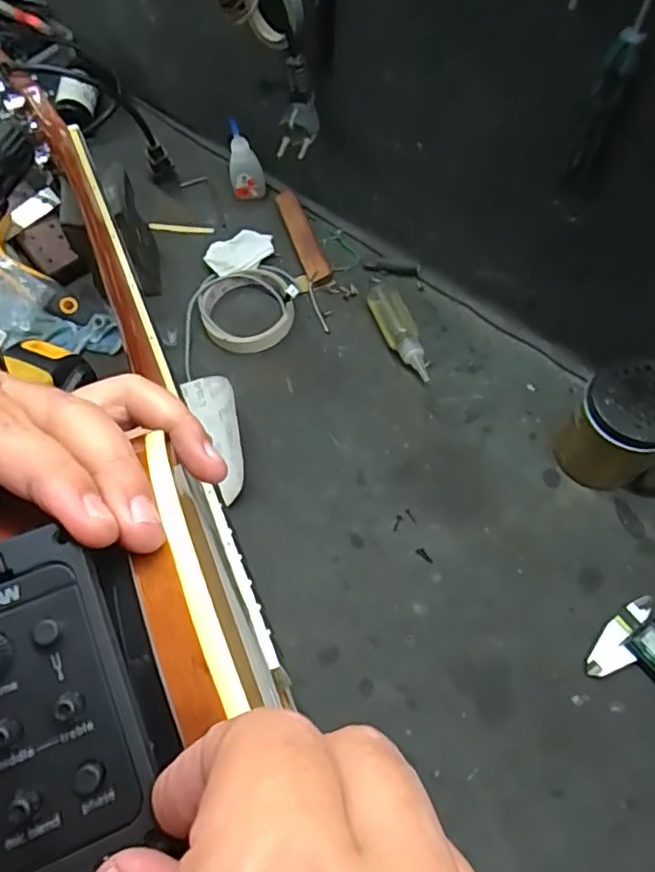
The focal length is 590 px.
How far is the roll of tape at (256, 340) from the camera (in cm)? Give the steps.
Edges: (198, 309), (295, 309)
Physical size: about 9.0 cm
Size in the image = 295 - 198 = 97 px
Depth = focal length * physical size / size in the image = 590 * 9.0 / 97 = 54.7 cm
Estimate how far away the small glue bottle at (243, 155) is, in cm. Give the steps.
Edges: (234, 118), (252, 200)
Physical size: about 8.5 cm
Size in the image = sqrt((252 - 234)^2 + (200 - 118)^2) = 84 px
Depth = focal length * physical size / size in the image = 590 * 8.5 / 84 = 59.7 cm
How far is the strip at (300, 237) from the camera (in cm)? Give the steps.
Edges: (280, 192), (324, 283)
Physical size: about 10.0 cm
Size in the image = sqrt((324 - 280)^2 + (283 - 192)^2) = 101 px
Depth = focal length * physical size / size in the image = 590 * 10.0 / 101 = 58.4 cm
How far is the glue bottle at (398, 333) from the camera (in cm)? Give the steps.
Edges: (376, 285), (426, 383)
Physical size: about 9.8 cm
Size in the image = sqrt((426 - 376)^2 + (383 - 285)^2) = 110 px
Depth = focal length * physical size / size in the image = 590 * 9.8 / 110 = 52.6 cm
